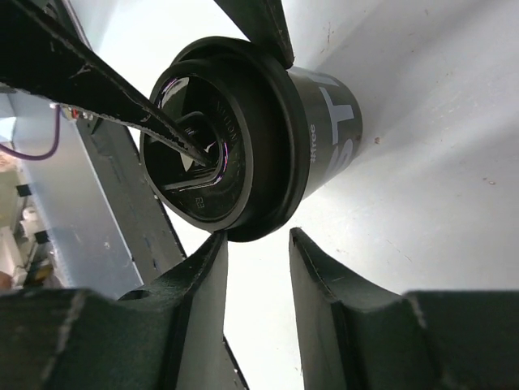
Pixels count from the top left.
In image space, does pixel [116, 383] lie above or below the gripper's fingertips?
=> below
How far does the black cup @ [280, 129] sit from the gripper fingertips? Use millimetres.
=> 53 millimetres
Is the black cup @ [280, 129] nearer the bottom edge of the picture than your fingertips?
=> no
